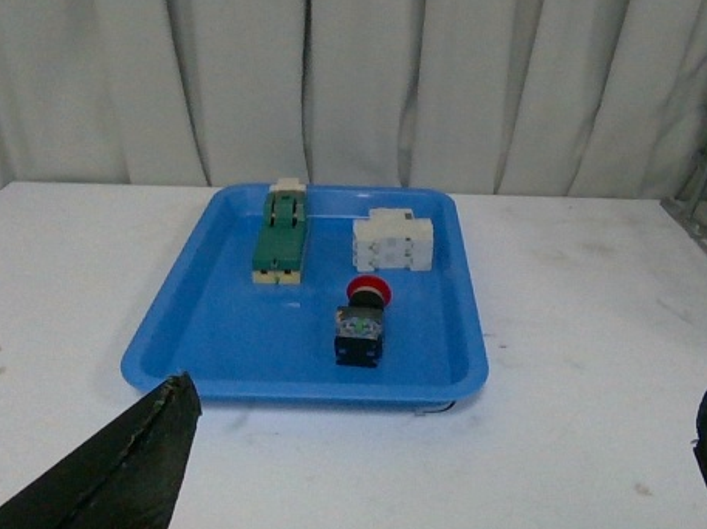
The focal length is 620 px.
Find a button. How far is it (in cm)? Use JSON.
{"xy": [361, 322], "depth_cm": 47.5}
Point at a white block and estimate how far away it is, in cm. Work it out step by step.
Position in the image: (393, 243)
Edges: (353, 239), (433, 239)
Apparent size = 433 - 353 = 80 px
Real size ~ 7.6 cm
Depth = focal length * real size / apparent size = 620 * 7.6 / 80 = 58.9 cm
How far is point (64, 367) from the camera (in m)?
0.478
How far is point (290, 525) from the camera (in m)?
0.362
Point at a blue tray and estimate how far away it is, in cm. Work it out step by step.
Position in the image: (212, 322)
Edges: (162, 286), (476, 302)
Apparent size = sqrt((476 - 162)**2 + (302 - 286)**2) = 314 px
Real size ~ 26.4 cm
Depth = focal length * real size / apparent size = 620 * 26.4 / 314 = 52.1 cm
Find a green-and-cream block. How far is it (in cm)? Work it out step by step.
Position in the image: (279, 234)
Edges: (261, 229), (305, 235)
Apparent size = sqrt((305 - 261)**2 + (235 - 229)**2) = 44 px
Real size ~ 4.5 cm
Depth = focal length * real size / apparent size = 620 * 4.5 / 44 = 63.4 cm
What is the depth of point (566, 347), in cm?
51.2
